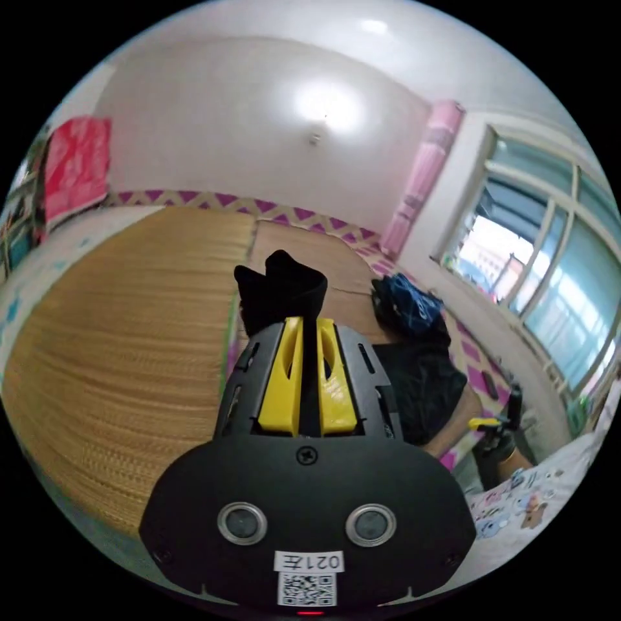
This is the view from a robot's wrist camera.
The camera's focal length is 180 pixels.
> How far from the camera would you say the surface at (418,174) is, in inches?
53.7
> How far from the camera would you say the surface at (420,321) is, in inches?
24.6
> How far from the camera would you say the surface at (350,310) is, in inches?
29.0
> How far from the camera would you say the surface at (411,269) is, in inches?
66.0
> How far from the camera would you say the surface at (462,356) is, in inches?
31.0
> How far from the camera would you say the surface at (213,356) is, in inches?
14.6
